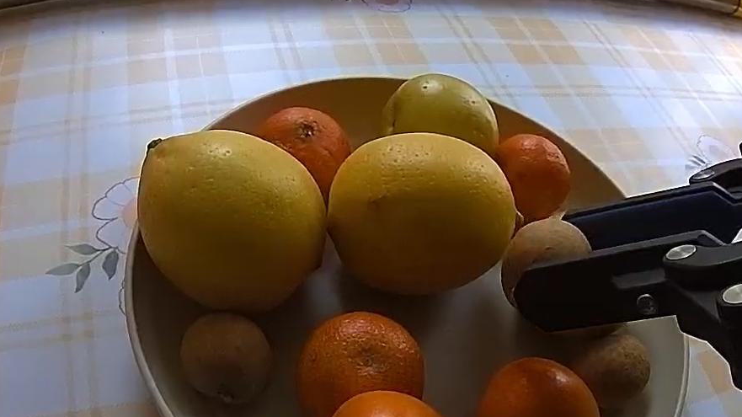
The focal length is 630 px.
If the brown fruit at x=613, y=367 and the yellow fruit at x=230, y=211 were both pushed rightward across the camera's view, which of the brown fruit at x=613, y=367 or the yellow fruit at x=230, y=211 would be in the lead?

the brown fruit

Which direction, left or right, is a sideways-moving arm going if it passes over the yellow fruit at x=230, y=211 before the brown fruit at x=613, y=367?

right

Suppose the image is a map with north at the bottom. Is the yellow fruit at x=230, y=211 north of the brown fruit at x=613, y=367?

no

